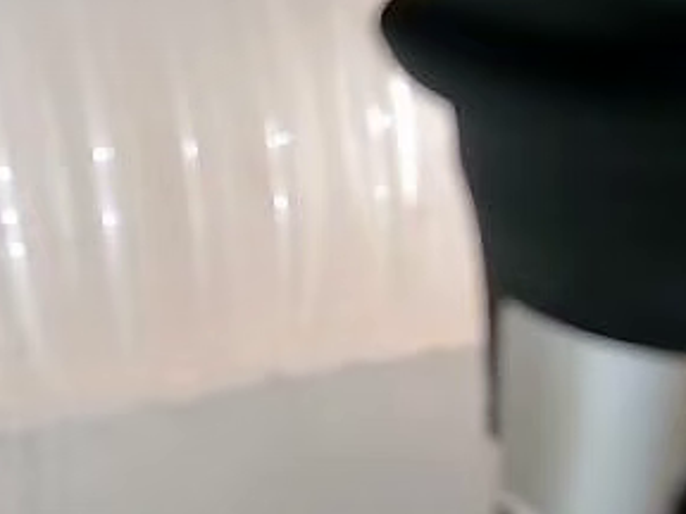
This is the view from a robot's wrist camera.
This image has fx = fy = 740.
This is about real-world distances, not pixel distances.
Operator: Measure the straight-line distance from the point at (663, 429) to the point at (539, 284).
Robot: 1.7 centimetres
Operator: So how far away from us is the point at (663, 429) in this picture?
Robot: 7.4 centimetres
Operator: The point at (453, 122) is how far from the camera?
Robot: 7.0 centimetres
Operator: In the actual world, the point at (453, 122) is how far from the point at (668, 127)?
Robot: 1.8 centimetres
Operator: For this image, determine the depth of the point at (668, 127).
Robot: 5.8 centimetres
